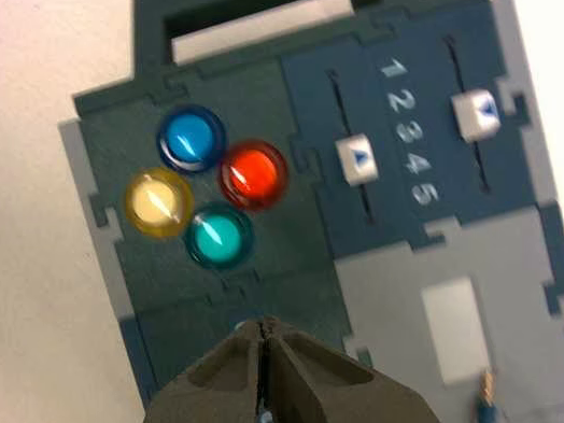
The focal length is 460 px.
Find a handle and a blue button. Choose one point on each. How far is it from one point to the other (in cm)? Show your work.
Handle: at (195, 16), depth: about 22.0 cm
Blue button: at (188, 134), depth: about 20.8 cm
Gap across the image: about 6.0 cm
Depth gap = 22.0 - 20.8 = 1.2 cm
Total distance = sqrt(gap across the image^2 + depth gap^2) = sqrt(6.0^2 + 1.2^2) = 6.1 cm
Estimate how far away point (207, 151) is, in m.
0.209
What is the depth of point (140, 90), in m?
0.215
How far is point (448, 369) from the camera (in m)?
0.222
